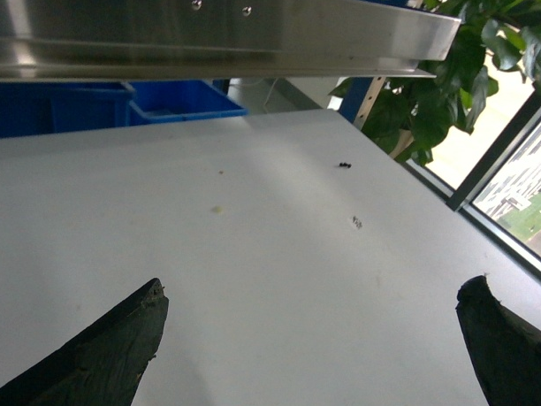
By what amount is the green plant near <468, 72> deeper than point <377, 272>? 72.3 centimeters
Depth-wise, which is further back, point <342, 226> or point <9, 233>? point <342, 226>
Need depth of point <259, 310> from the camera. 28.6 centimeters
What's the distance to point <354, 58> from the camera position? 50.5 centimeters
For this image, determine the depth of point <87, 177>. 35.5 centimeters
